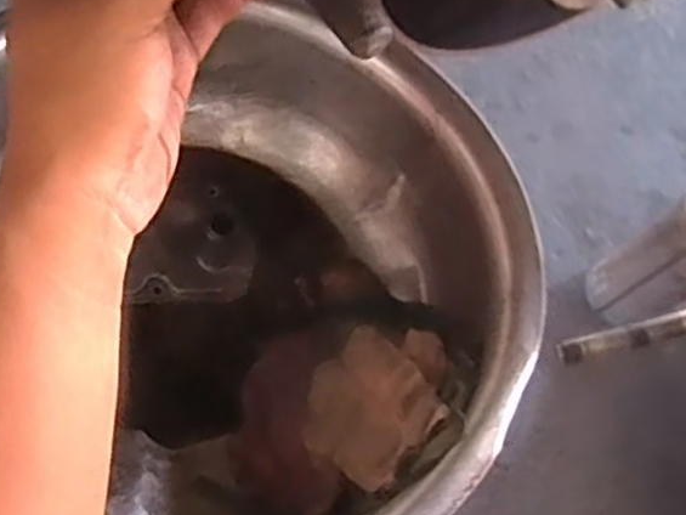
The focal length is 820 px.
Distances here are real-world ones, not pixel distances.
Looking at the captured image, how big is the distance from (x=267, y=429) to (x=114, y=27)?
48.5 centimetres

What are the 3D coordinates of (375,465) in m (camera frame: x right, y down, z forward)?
(0.019, 0.148, 0.594)

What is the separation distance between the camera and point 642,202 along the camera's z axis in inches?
33.62

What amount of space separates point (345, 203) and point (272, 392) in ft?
0.590

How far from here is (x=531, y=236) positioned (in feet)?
2.110

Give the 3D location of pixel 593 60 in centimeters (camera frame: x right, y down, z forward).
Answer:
(24.6, -20.2, 92.9)

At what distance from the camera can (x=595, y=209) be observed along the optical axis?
0.846m

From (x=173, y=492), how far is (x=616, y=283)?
0.421 meters

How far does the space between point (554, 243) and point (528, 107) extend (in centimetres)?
14.8

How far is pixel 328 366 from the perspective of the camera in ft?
2.136

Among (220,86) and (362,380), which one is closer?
(362,380)

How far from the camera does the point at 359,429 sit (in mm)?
613

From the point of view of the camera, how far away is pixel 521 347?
0.595 meters

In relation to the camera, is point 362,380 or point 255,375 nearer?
point 362,380

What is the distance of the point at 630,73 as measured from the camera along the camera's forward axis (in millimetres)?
931

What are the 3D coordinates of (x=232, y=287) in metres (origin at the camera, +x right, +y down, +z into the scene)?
(-0.102, 0.027, 0.736)

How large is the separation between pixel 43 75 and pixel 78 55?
0.014 metres

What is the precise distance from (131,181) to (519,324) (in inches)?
15.43

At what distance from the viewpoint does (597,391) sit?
762 mm

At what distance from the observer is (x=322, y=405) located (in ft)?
2.075
